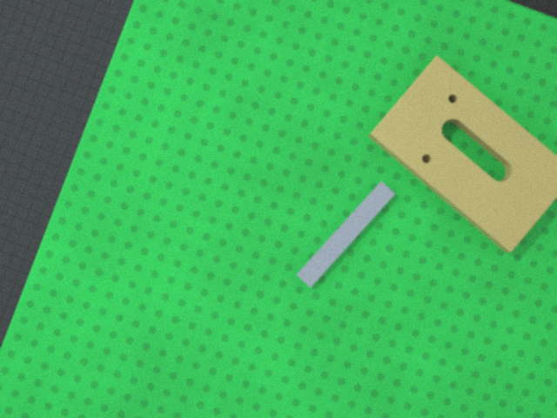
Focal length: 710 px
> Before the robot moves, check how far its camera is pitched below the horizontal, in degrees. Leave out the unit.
88
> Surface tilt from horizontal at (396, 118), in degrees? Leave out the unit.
0
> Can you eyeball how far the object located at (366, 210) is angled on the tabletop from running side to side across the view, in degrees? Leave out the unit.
48
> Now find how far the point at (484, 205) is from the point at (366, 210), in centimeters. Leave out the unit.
7
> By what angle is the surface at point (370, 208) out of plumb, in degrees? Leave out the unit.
90
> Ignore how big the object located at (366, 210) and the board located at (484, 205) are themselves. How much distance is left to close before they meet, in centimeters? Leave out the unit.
2
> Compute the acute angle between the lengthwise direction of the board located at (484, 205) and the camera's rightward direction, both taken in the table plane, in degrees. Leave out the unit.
40
